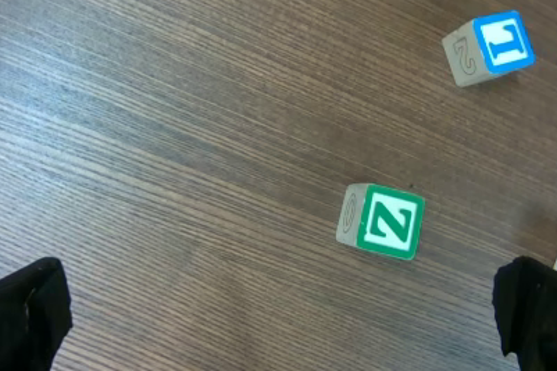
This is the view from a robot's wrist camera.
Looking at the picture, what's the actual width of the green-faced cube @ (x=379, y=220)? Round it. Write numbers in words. Four centimetres.
